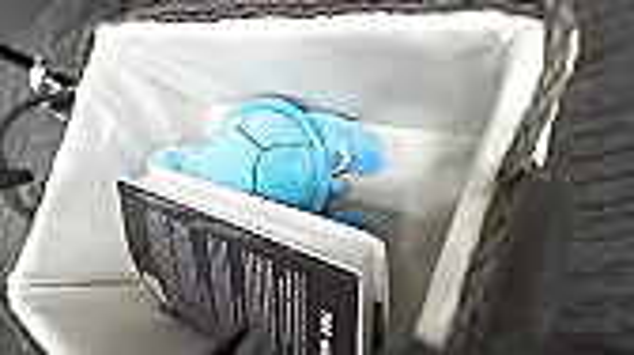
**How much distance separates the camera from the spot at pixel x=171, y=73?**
34.3 cm

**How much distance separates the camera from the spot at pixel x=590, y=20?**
25.6 cm

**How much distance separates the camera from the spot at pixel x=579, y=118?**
24.6 cm

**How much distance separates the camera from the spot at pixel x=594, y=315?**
21.7 cm

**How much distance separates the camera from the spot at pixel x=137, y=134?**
36.4 cm

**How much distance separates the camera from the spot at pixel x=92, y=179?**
34.1 cm

